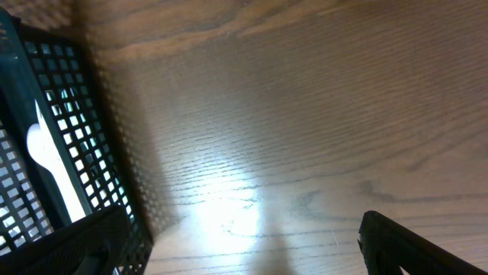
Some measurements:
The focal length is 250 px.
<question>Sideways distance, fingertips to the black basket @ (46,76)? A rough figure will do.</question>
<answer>For the fingers to line up with the black basket, the hand should shift 152 mm left.</answer>
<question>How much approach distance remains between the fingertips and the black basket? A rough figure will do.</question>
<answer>Along where the gripper points, the separation between its tips and the black basket is 120 mm.</answer>
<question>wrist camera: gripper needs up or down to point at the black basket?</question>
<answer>The gripper, to aim squarely at the black basket, must move in the image up.</answer>
